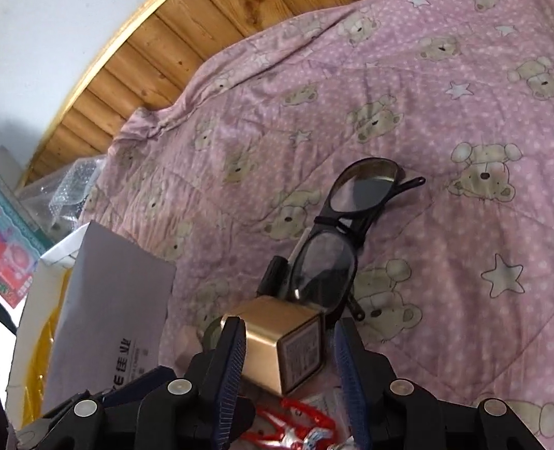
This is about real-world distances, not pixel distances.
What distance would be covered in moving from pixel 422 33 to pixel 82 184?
2.660 ft

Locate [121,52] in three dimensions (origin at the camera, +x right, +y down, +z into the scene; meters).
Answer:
(-0.297, -0.334, 0.496)

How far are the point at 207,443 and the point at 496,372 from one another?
16.2cm

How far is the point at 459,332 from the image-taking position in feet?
0.528

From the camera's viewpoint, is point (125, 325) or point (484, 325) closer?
point (484, 325)

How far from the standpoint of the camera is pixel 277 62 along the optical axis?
1.474 ft

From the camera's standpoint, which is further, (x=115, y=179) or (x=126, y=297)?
(x=115, y=179)

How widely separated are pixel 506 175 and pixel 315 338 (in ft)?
0.588

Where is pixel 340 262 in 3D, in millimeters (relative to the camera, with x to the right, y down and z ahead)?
(44, 25, 216)

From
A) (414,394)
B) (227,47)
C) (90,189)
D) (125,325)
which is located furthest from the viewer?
(90,189)

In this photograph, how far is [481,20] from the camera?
26.2cm

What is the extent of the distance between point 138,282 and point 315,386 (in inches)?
8.67

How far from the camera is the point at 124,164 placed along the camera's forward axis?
2.050ft

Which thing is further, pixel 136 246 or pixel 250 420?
pixel 136 246

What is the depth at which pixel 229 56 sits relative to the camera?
473mm

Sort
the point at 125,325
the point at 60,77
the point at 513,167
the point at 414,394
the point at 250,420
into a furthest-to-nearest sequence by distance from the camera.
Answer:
the point at 60,77
the point at 125,325
the point at 513,167
the point at 250,420
the point at 414,394

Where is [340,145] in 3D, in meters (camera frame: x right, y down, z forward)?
(0.062, -0.078, 0.304)

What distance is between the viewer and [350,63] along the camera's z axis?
35.5 centimetres

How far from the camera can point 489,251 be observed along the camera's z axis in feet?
0.565

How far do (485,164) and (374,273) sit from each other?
0.121 meters

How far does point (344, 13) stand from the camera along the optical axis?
0.368m

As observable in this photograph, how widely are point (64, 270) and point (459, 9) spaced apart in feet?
2.175

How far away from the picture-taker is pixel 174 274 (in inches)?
14.40
